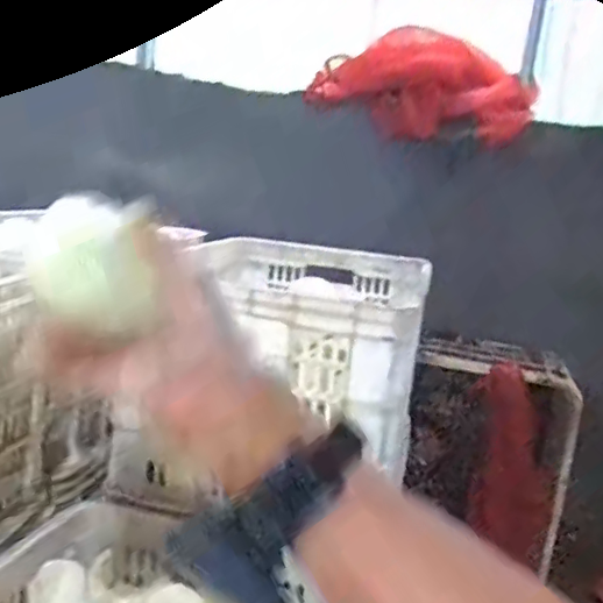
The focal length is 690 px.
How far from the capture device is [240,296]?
2.379 feet

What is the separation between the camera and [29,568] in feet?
2.29

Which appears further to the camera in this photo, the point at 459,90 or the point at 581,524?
the point at 459,90

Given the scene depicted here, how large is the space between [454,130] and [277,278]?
1.882ft

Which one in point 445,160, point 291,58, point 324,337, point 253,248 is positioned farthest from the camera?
point 291,58

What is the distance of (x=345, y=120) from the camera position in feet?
5.20

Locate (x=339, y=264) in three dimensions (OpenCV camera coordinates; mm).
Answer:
(63, -61, 1147)

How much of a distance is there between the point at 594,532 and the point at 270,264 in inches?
29.58

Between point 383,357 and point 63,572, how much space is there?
1.288 ft

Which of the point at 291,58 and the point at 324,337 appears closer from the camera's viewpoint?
the point at 324,337

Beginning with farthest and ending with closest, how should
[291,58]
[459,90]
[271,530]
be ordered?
1. [291,58]
2. [459,90]
3. [271,530]

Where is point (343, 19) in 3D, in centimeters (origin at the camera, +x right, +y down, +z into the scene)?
(10.7, -71.0, 175.1)

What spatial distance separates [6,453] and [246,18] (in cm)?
150.9

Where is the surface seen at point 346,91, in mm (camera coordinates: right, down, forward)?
(96, -450, 1487)

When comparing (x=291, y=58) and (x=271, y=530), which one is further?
(x=291, y=58)

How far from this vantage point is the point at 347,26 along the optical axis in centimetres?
175.5

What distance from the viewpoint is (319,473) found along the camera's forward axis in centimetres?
33.0

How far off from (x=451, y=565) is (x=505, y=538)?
4.063 ft

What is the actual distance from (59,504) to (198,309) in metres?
0.59

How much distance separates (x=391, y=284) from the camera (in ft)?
3.65

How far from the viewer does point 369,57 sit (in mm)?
1457

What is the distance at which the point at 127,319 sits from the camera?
37.2 cm

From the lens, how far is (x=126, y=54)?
172.9cm
